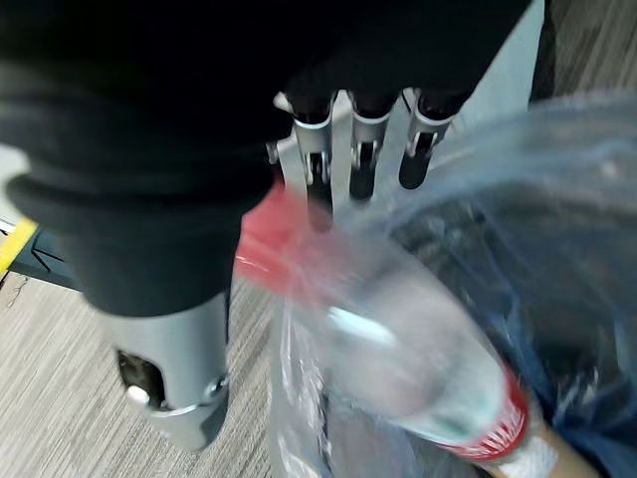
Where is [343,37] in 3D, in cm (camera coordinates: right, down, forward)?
(0.6, -3.4, 4.9)

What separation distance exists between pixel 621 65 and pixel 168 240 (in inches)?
24.06

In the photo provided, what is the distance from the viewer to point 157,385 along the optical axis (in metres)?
0.086

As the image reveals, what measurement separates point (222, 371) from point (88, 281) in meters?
0.055

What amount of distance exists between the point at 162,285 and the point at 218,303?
0.055ft

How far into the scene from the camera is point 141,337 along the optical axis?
0.078m

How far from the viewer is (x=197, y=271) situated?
0.074 m

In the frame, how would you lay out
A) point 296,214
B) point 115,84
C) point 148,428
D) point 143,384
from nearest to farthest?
point 115,84
point 143,384
point 296,214
point 148,428

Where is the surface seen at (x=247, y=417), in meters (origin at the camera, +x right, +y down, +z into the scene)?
(-0.101, 0.284, 0.543)

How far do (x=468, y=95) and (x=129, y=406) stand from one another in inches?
38.97

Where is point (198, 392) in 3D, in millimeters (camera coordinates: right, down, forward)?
(-31, 40, 90)

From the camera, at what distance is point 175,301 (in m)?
0.075

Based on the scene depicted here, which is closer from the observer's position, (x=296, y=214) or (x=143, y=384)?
(x=143, y=384)

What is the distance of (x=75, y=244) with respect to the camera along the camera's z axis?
48 millimetres

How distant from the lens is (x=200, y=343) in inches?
3.32

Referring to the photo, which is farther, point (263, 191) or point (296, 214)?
point (296, 214)

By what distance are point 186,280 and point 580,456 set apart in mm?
272

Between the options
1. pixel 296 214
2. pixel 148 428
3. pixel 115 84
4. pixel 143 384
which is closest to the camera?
pixel 115 84

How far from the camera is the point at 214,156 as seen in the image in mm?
49

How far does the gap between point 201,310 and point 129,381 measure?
0.031 metres

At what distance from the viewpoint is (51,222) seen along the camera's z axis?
44 millimetres

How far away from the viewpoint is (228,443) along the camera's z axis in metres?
0.546

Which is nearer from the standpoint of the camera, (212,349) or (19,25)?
(19,25)
